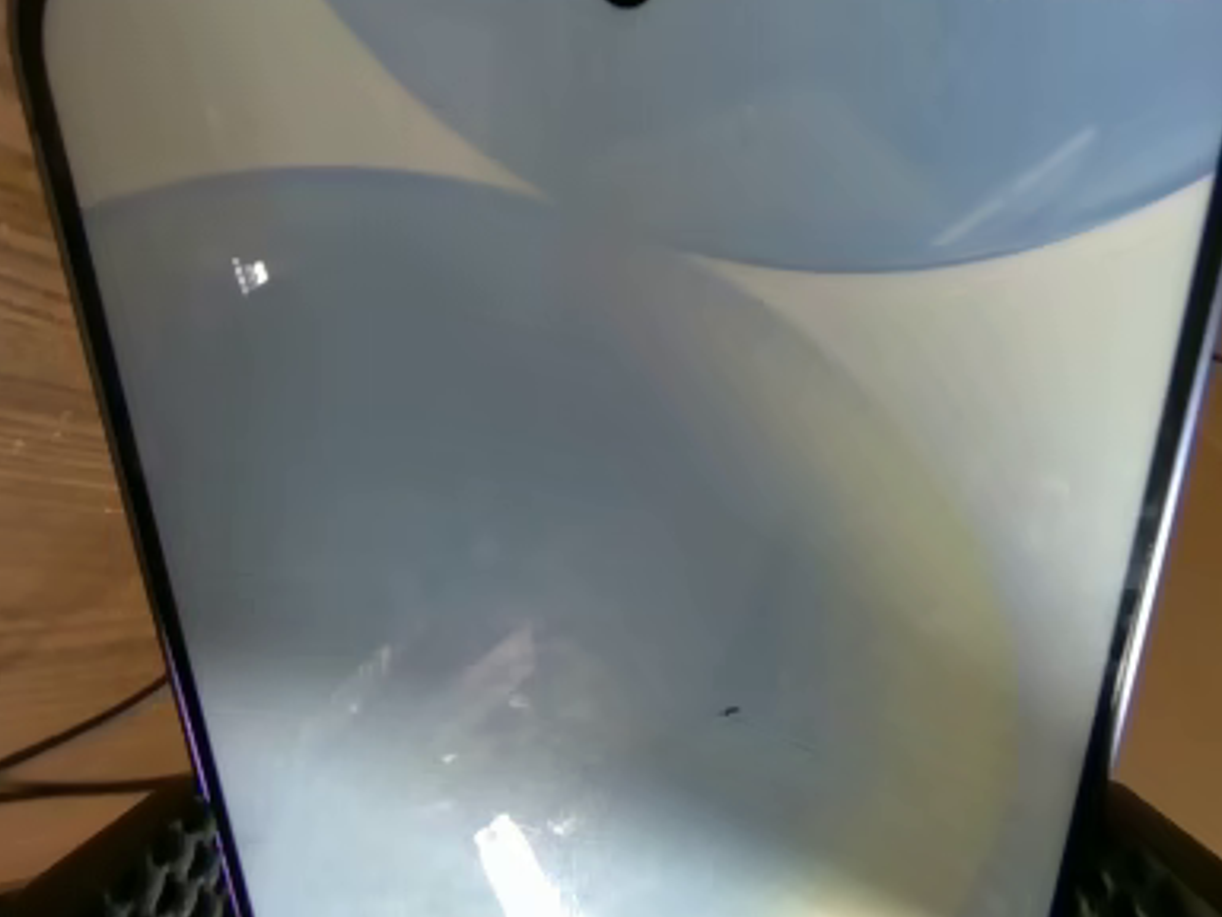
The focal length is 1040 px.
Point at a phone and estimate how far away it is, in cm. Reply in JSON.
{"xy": [650, 234], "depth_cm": 6.4}
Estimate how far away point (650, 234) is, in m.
0.064
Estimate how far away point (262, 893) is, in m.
0.090
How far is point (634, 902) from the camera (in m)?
0.089
